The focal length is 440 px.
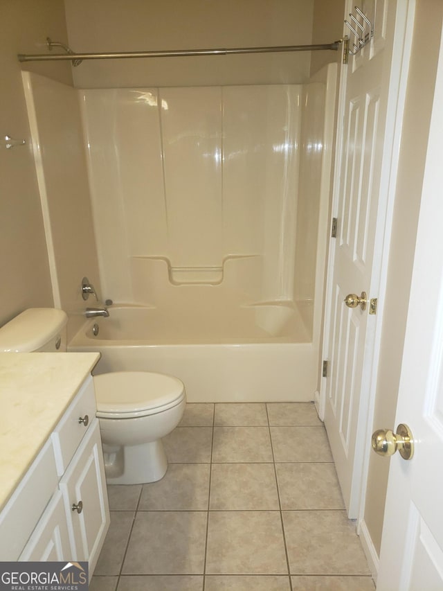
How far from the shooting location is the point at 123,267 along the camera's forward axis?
3.26m

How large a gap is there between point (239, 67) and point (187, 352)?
1875 mm

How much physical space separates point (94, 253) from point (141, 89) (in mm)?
1151

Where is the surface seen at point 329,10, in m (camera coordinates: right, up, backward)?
(0.55, 1.44, -2.24)

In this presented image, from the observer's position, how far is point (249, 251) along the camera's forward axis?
3.22 m

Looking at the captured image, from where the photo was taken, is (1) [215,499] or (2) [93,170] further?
(2) [93,170]

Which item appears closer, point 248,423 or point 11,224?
point 11,224

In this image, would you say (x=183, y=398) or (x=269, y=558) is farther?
(x=183, y=398)

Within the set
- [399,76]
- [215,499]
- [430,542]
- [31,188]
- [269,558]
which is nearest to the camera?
[430,542]

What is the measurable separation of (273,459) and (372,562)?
2.23 ft

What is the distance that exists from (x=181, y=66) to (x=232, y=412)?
222 cm

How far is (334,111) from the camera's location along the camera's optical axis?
2109mm

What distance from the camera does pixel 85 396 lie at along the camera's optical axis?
4.45 ft

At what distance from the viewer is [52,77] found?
8.59ft

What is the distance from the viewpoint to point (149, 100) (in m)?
2.94

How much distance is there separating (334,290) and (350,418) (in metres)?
0.61

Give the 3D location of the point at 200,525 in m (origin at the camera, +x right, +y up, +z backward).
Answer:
(-0.08, -0.92, -1.78)

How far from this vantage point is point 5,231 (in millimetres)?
1980

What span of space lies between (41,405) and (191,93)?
7.89 ft

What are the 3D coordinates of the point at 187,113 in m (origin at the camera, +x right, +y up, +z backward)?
(-0.23, 1.22, -2.96)

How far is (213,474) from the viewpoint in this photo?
2064mm

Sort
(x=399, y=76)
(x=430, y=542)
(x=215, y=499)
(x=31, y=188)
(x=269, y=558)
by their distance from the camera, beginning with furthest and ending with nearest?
(x=31, y=188), (x=215, y=499), (x=269, y=558), (x=399, y=76), (x=430, y=542)

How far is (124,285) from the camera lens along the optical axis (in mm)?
3295
